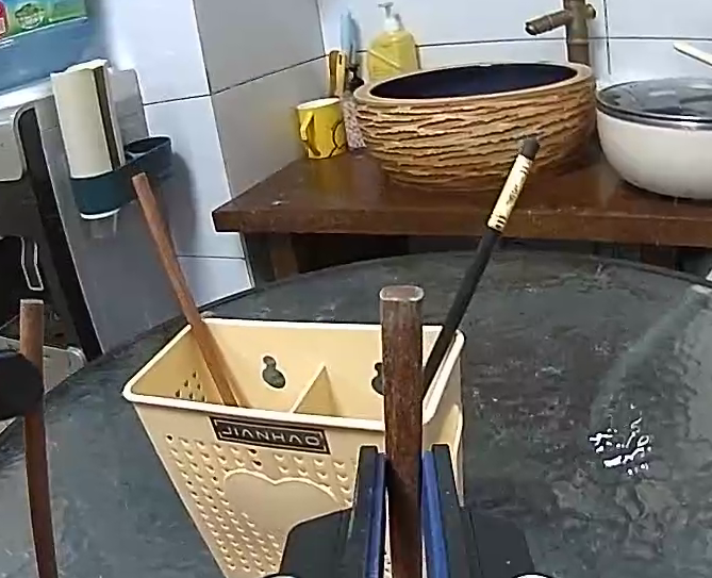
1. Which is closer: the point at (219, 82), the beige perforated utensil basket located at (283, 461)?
the beige perforated utensil basket located at (283, 461)
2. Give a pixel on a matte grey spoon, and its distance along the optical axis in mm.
not found
